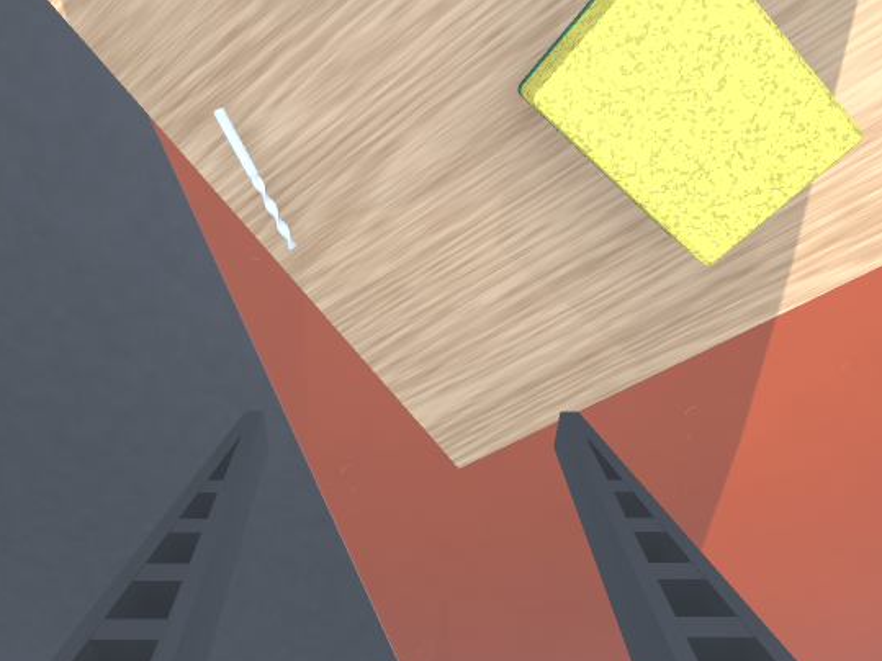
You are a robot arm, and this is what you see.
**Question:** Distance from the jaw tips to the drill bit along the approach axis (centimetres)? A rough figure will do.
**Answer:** 11 centimetres

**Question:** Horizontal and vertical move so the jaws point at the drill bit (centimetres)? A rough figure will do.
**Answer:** 6 centimetres left, 3 centimetres up

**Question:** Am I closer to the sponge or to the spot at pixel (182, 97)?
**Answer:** the sponge

